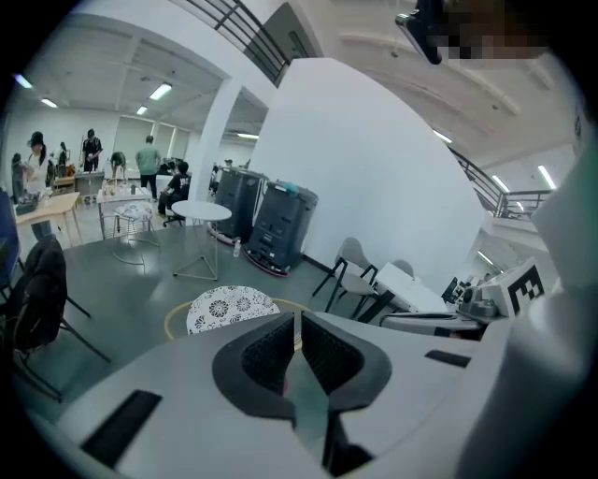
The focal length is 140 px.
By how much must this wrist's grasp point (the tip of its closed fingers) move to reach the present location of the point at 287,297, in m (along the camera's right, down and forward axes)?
(-0.120, 0.541, 1.339)

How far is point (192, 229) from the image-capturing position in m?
1.906

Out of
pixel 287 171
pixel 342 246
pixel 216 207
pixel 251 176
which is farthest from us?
pixel 287 171

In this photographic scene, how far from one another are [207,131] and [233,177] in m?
0.852

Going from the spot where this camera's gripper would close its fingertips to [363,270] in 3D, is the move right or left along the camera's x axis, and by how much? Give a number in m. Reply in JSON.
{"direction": "right", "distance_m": 0.819}

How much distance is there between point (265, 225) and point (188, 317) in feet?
4.169

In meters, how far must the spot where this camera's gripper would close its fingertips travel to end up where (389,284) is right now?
0.986

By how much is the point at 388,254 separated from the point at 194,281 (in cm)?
237.8

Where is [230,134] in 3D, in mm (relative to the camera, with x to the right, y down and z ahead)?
(-2623, -4169, 4430)

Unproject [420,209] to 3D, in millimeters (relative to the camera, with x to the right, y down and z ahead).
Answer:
(1669, -442, 1561)

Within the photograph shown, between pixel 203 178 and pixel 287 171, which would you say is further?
pixel 287 171

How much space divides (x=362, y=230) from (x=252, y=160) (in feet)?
7.463

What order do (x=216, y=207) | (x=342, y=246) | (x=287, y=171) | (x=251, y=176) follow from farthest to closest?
(x=287, y=171) > (x=251, y=176) > (x=342, y=246) > (x=216, y=207)

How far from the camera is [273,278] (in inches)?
64.77

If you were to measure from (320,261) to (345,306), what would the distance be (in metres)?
0.833

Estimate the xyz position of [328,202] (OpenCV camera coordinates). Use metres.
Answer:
(0.455, -0.579, 2.045)

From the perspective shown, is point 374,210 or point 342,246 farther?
point 374,210

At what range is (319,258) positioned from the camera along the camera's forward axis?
2273 mm

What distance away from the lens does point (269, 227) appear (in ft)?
5.234

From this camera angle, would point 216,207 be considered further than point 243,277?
No

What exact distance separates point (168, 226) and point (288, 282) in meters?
2.417

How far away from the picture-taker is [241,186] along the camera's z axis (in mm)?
1698

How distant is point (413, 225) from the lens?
1632 millimetres

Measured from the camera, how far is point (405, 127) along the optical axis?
1398 millimetres

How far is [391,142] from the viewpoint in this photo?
1.531m

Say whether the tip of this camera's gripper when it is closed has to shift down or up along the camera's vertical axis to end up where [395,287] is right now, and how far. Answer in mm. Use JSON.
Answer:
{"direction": "down", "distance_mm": 266}

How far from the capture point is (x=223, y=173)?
5.680 feet
